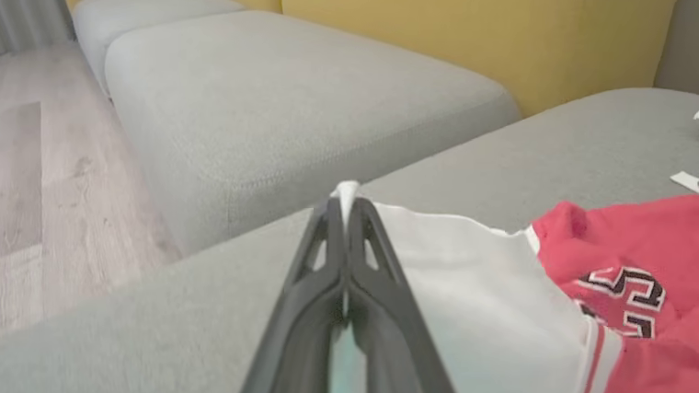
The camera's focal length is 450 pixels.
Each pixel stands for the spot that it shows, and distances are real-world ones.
The straight-line distance between the spot at pixel x=247, y=183 and the spot at pixel x=76, y=56 is 99.6 inches.
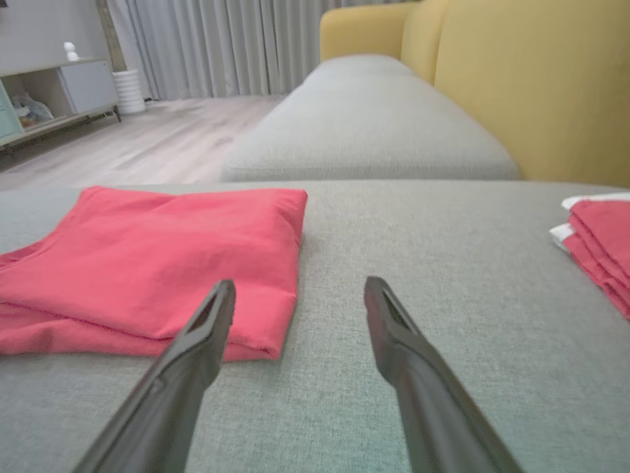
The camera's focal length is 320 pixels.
The straight-line distance between the spot at pixel x=455, y=402 and the spot at pixel x=48, y=171 is 88.6 inches.
